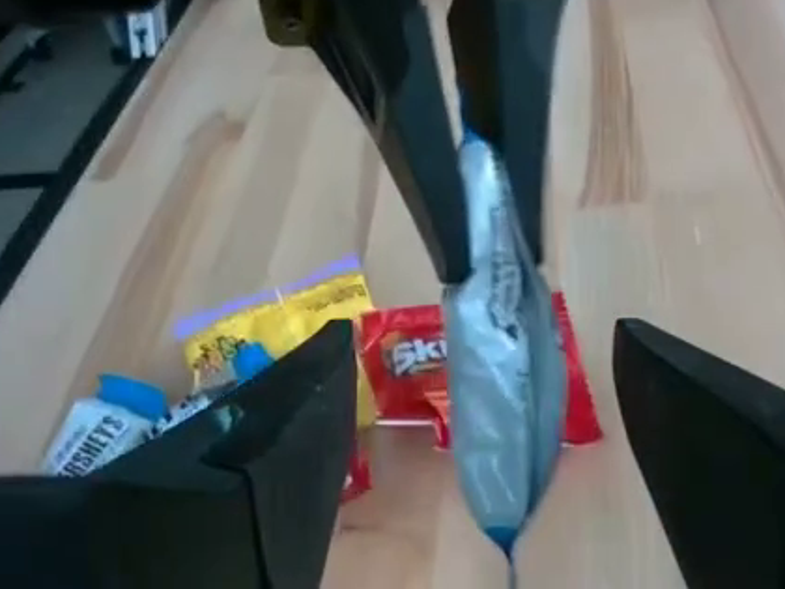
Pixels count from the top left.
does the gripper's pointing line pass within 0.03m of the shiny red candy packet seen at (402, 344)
No
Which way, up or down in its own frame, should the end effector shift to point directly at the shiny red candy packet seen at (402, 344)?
down
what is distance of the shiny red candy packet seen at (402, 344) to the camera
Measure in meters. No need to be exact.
0.23
